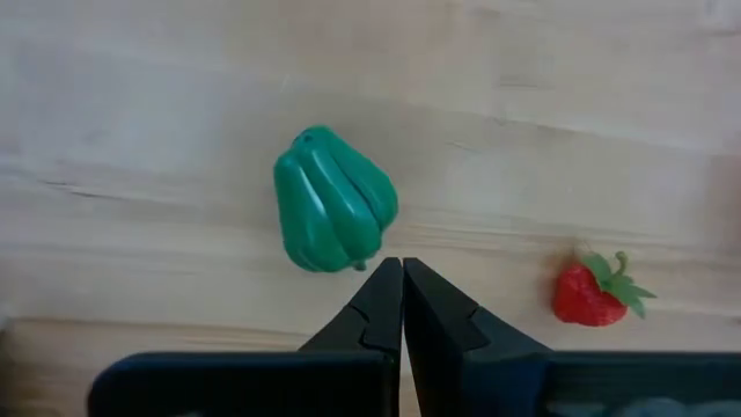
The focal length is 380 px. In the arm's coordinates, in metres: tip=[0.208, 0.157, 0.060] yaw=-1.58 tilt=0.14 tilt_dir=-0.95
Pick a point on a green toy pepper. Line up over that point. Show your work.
Green toy pepper: at (334, 217)
Spot straight below the gripper: (391, 242)
Offset right in the picture: about -0.021 m
Offset up in the picture: about 0.010 m
Picture right, in the arm's axes = (cos(yaw), sin(yaw)) = (cos(-1.58), sin(-1.58)) = (-0.009, -1.000)
Picture up, in the arm's axes = (-sin(yaw), cos(yaw)) = (1.000, -0.009)
Move = offset right * picture right + offset up * picture up = -0.021 * (-0.009, -1.000) + 0.010 * (1.000, -0.009) = (0.010, 0.021) m
Target = tip + move = (0.208, 0.157) + (0.010, 0.021) = (0.218, 0.178) m
Distance to move = sqrt(0.010^2 + 0.021^2) = 0.023 m
Already lined up (within 0.02 m)? 0.023 >= 0.02, so no
